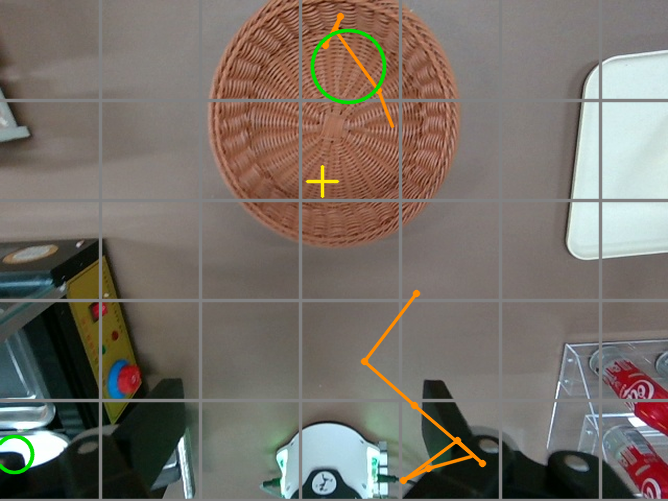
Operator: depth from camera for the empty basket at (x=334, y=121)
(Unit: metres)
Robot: Depth: 0.508 metres.
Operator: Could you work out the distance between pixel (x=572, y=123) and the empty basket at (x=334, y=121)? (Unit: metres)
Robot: Estimated: 0.307 metres.
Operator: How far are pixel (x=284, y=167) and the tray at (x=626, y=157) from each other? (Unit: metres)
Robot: Roughly 0.453 metres in a straight line.
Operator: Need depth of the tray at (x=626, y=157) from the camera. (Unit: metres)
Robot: That's 0.532 metres.
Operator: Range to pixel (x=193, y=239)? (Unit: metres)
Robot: 0.588 metres.
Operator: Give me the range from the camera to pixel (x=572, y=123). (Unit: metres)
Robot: Around 0.519 metres.
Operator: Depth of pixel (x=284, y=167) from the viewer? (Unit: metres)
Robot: Close to 0.532 metres.
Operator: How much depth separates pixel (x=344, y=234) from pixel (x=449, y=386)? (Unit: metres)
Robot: Pixel (x=449, y=386) is farther by 0.152 metres.
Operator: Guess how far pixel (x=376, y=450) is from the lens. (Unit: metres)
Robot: Around 0.719 metres.
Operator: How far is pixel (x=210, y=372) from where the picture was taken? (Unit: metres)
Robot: It's 0.677 metres away.
